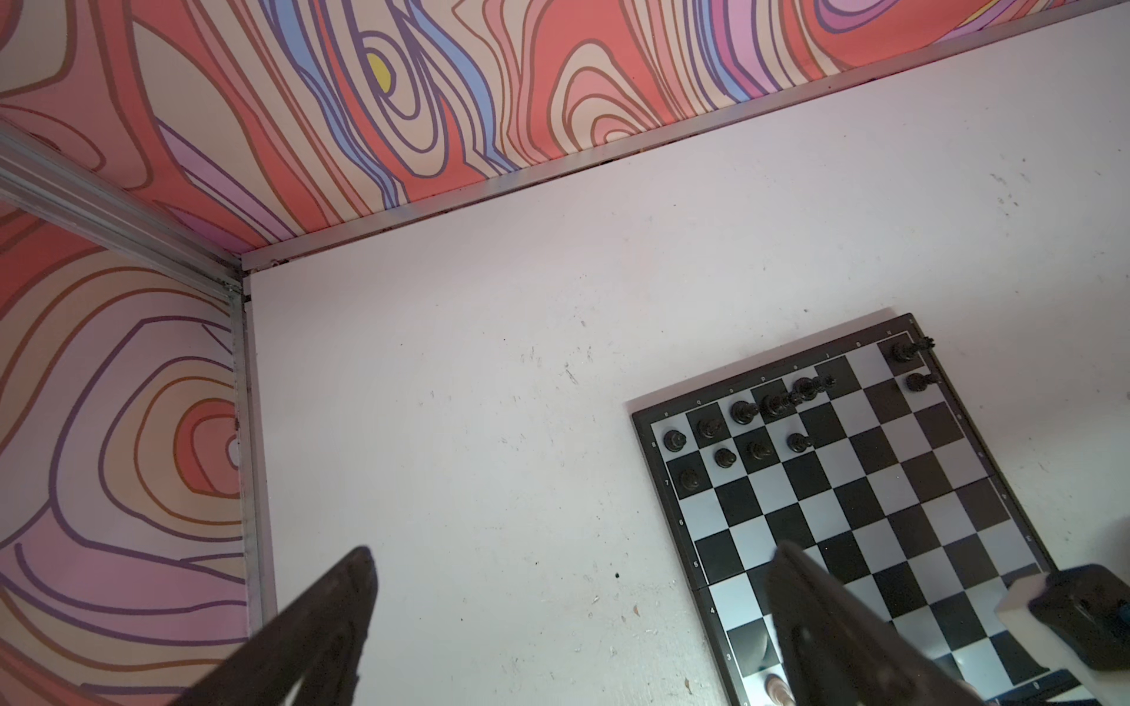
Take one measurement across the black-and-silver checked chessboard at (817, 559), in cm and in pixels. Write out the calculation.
Physical size ≈ 27.6 cm
Edge pixels: (697, 602), (1008, 491)
Size in pixels = √((1008 - 697)² + (602 - 491)²) = 330 px
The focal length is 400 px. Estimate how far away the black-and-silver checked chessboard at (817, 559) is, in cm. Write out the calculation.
Distance from the camera = focal length × physical size / size in pixels = 400 × 27.6 / 330 = 33.5 cm
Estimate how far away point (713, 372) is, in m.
0.384
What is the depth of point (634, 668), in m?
0.326
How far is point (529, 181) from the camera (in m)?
0.464
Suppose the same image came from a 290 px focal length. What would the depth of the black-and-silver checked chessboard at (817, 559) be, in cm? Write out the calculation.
Distance from the camera = focal length × physical size / size in pixels = 290 × 27.6 / 330 = 24.3 cm
